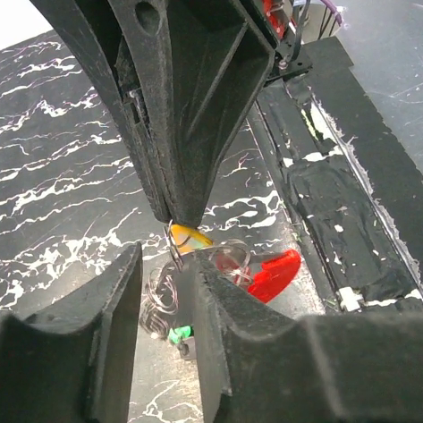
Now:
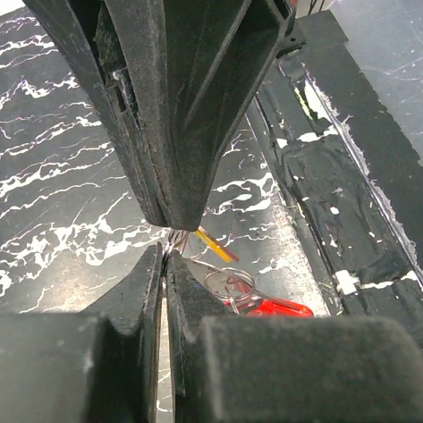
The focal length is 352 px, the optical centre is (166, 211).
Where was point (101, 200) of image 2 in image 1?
[112, 215]
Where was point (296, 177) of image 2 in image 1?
[301, 195]
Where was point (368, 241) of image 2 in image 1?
[371, 259]
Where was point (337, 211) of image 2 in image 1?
[341, 229]
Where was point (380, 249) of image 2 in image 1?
[384, 267]
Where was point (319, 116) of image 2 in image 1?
[325, 137]
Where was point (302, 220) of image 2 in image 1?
[307, 237]
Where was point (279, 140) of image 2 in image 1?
[285, 160]
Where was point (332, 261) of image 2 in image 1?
[336, 278]
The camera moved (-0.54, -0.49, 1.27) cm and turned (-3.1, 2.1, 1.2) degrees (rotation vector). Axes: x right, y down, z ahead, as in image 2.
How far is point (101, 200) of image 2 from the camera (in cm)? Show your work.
In image 1: (112, 215)
Lens distortion: small
With the camera's turn undone = (112, 215) rotated by (3.1, -2.1, -1.2) degrees = (99, 197)
Disparity in y = 197 − 200 = -3 px, too small to triangulate
Depth ≈ 40.8 cm
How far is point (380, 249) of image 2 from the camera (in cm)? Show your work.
In image 1: (384, 267)
Lens distortion: small
With the camera's turn undone = (384, 267) rotated by (3.1, -2.1, -1.2) degrees = (366, 242)
Disparity in x = 366 − 380 = -14 px
Pixels from centre = 366 − 166 = 200 px
Depth = (focal length × move right − pixels from centre × move ahead) / disparity = (352 × (-0.54) − 200 × 1.27) / (-14) = (-190.08 − 254) / (-14) = -444.08 / (-14) = 31.7 cm
